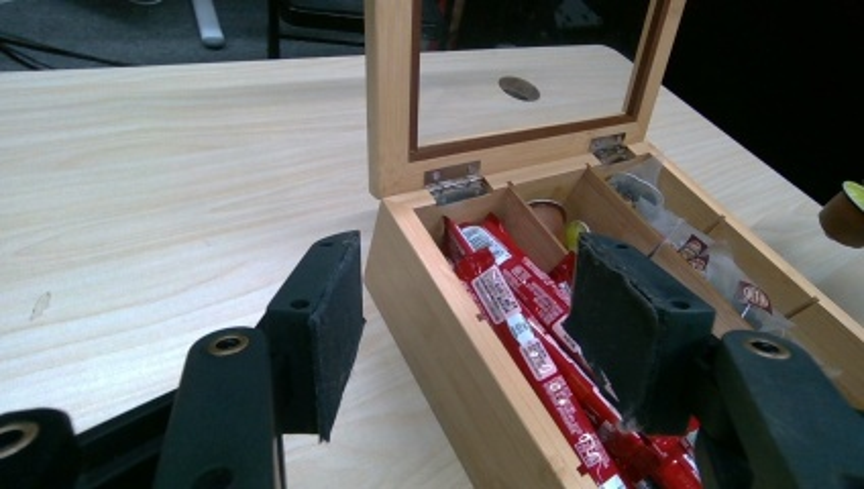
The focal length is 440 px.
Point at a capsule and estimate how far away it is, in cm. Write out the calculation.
Location: (842, 212)
Edge pixels: (841, 192), (841, 243)
Size in pixels = 243 − 192 = 51 px
True size ≈ 3.9 cm
Distance = focal length × true size / size in pixels = 440 × 3.9 / 51 = 33.6 cm
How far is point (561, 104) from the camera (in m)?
0.285
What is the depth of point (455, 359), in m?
0.203
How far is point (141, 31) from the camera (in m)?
1.443
